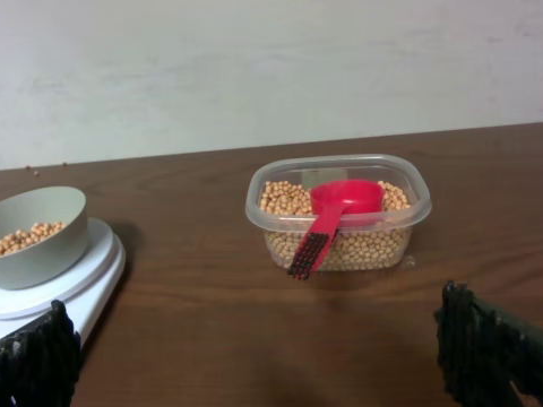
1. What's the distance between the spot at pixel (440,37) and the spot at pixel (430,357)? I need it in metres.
0.446 m
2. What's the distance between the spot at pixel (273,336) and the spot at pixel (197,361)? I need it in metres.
0.062 m
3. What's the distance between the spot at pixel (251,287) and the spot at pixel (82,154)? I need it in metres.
0.462 m
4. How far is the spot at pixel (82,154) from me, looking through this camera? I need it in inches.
24.9 in
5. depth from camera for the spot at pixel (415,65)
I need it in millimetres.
546 mm
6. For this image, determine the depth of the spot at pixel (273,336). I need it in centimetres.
29.6 cm
